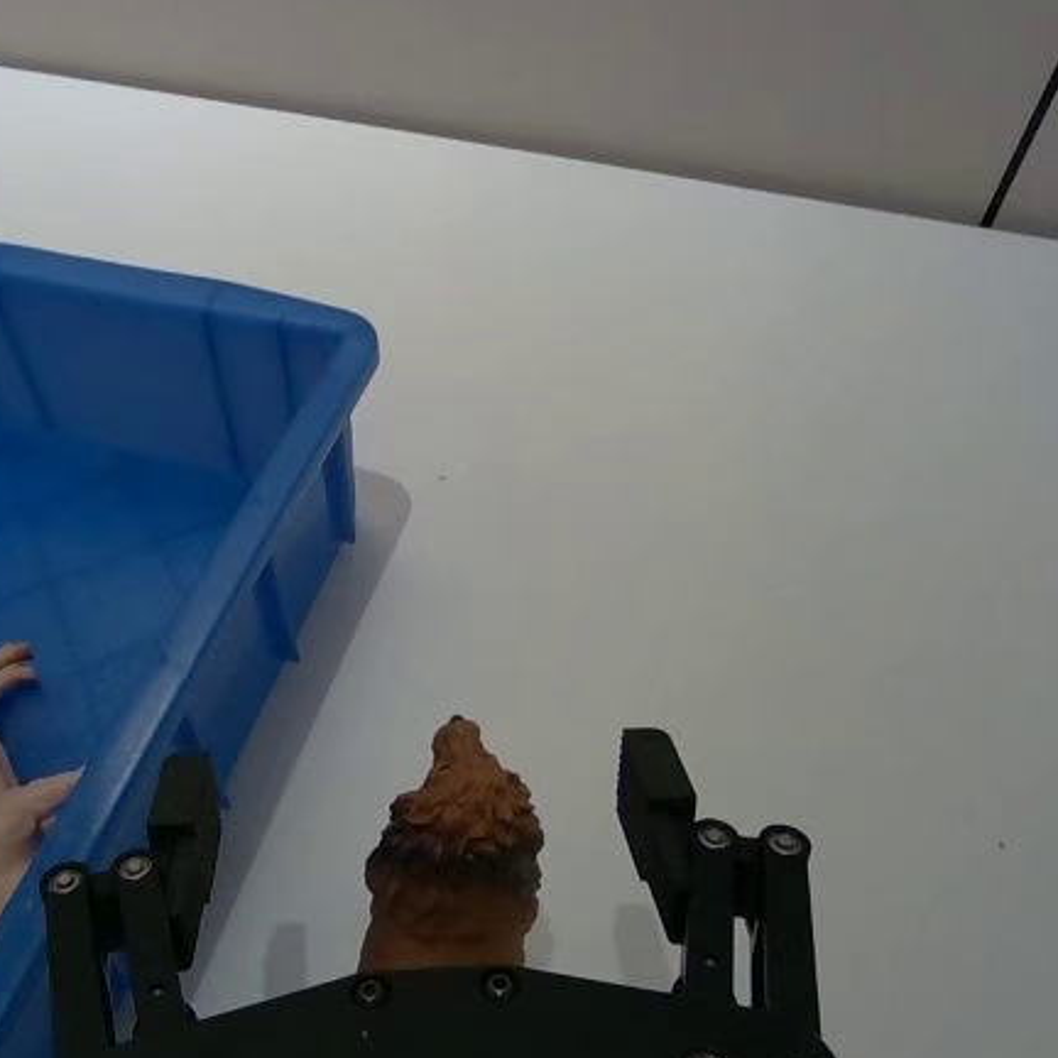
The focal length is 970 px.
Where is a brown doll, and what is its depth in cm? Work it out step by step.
Pixel: (451, 865)
Edges: (379, 841), (538, 850)
Size in the image = √((538 - 379)² + (850 - 841)²) = 159 px
Real size ≈ 3.0 cm
Depth = focal length · real size / size in the image = 970 · 3.0 / 159 = 18.3 cm
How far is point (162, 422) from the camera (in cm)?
31.7
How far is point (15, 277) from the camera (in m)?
0.29
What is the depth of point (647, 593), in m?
0.29
